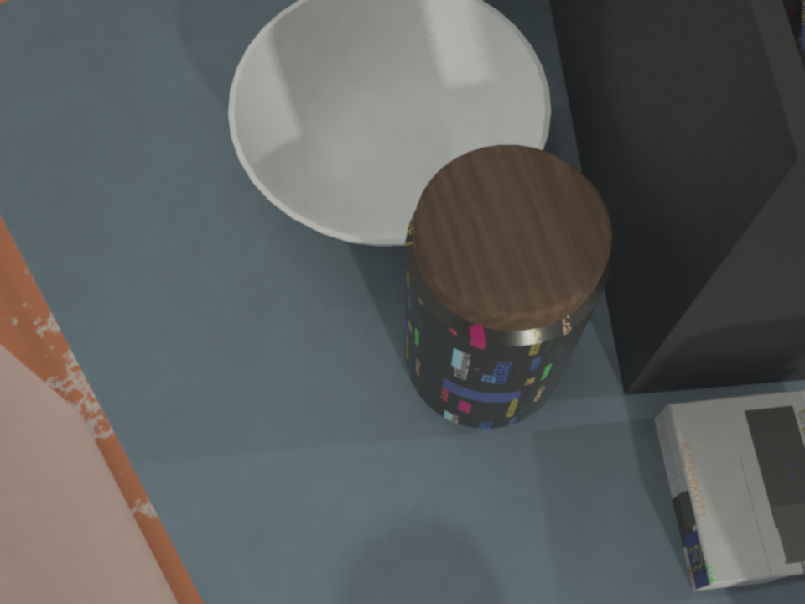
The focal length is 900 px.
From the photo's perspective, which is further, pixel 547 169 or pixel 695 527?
pixel 695 527

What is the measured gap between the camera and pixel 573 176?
1.132ft

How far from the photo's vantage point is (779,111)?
265 mm

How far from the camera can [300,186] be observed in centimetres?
49.0

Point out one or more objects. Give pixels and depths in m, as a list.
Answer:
- jar (501,281): 0.328 m

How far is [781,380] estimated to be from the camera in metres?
0.458

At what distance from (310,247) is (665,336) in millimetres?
199

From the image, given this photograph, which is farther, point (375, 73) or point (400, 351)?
point (375, 73)

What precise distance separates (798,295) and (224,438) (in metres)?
0.271

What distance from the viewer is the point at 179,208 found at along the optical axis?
50.1 cm

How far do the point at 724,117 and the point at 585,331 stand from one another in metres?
0.184

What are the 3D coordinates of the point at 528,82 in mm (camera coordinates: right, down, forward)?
(68, -118, 488)

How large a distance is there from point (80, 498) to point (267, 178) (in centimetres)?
50.0

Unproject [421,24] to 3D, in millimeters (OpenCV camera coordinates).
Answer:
(11, -159, 518)

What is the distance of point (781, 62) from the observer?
269 millimetres

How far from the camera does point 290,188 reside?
0.483m

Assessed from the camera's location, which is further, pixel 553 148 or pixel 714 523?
pixel 553 148

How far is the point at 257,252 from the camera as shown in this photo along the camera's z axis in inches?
19.28
